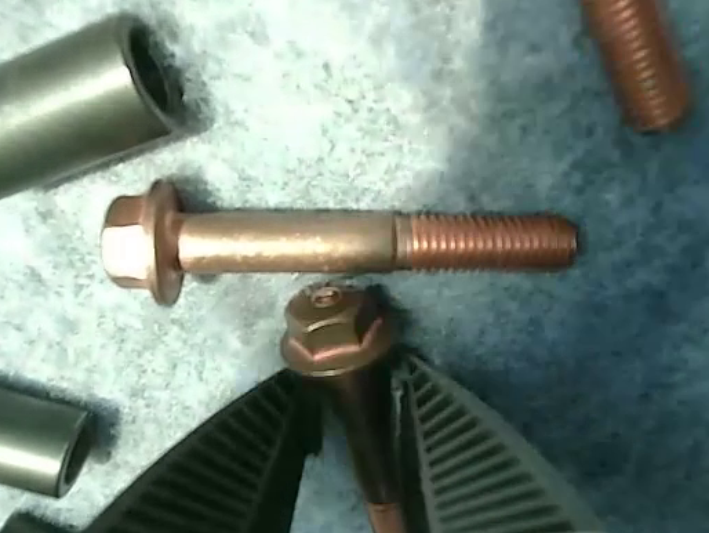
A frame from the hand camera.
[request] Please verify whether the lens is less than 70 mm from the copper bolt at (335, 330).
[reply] No.
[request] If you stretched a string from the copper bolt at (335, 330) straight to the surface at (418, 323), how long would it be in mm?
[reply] 22 mm.
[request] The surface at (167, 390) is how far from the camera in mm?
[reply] 123 mm.
